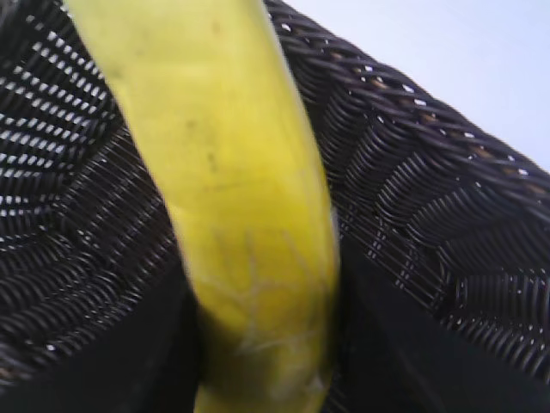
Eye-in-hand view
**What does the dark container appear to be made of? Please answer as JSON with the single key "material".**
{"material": "woven strands"}

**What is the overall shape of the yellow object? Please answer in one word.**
Elongated

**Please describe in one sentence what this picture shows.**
The picture shows a close, blurry view of a yellow object resembling a banana, with a dark woven basket behind it and a pale surface in the upper right.

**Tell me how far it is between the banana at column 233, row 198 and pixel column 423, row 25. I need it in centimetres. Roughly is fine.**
21 centimetres

